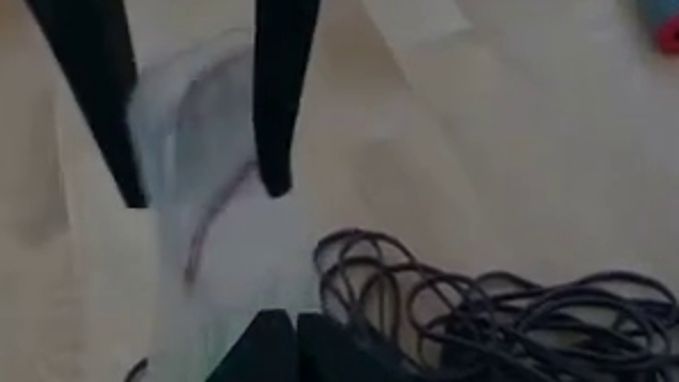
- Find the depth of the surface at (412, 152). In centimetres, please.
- 34.1 centimetres
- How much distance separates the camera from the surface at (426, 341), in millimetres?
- 278 millimetres
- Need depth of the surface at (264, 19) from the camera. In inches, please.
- 5.2 inches
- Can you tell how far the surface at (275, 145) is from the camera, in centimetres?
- 14.1 centimetres
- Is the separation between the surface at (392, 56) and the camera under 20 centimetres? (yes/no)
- No
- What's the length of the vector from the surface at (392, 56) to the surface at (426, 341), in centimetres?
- 16.0 centimetres
